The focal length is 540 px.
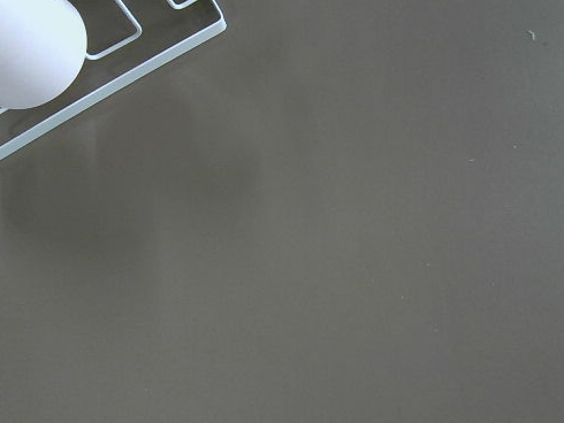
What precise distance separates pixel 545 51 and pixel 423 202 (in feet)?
0.477

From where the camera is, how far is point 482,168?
0.373 meters

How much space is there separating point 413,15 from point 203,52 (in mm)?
159

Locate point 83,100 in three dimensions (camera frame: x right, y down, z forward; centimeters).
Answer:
(-14.4, -8.1, 39.1)

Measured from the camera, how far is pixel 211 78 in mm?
397

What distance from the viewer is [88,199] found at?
15.37 inches

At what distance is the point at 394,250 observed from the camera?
0.370 metres

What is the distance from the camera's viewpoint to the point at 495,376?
0.354m

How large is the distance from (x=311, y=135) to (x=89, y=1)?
0.200 meters

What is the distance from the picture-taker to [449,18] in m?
0.390

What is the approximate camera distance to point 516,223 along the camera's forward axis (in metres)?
0.366

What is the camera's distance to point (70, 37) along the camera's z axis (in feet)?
0.995

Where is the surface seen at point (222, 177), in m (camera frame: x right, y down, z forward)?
(-0.042, -0.024, 0.385)

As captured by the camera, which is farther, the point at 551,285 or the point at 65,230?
the point at 65,230

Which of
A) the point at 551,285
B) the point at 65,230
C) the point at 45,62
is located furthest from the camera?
the point at 65,230

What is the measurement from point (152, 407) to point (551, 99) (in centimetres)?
35.2

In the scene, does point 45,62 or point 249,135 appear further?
point 249,135

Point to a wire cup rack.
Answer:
(105, 58)
